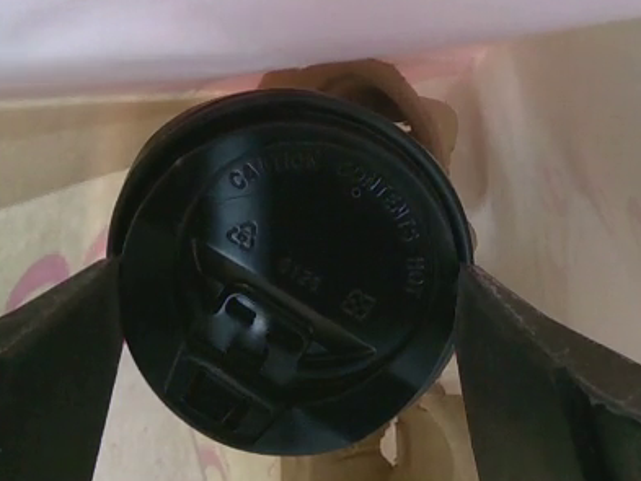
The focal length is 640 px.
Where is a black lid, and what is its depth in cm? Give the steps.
Location: (291, 238)
Edges: (248, 448), (321, 95)
Size in pixels = √((321 - 248)² + (448 - 95)²) = 360 px
Actual size ≈ 7.8 cm
Distance = focal length × actual size / size in pixels = 640 × 7.8 / 360 = 13.9 cm
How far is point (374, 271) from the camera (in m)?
0.136
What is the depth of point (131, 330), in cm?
13.6
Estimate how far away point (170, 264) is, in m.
0.134
